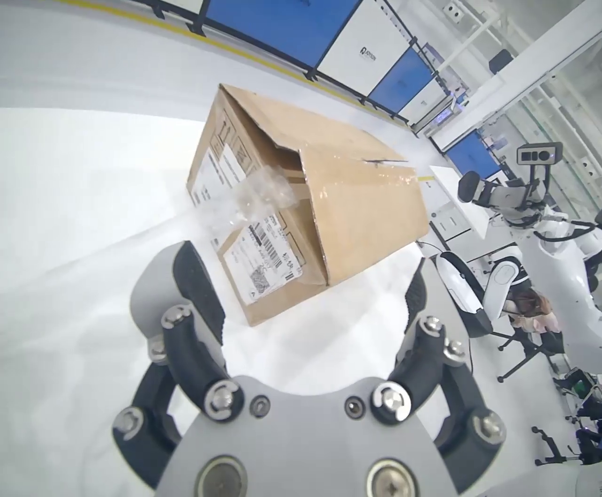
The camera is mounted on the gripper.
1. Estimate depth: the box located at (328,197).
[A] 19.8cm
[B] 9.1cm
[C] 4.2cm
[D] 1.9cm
A
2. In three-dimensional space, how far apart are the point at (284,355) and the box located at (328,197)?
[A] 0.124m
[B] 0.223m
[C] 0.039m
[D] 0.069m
B
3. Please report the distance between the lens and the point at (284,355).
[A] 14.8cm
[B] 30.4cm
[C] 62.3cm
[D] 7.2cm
B
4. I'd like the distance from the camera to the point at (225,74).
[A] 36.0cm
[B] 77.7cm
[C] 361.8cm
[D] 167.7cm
D
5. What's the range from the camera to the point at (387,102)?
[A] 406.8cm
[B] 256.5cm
A
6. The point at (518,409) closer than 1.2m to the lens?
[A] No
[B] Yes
A
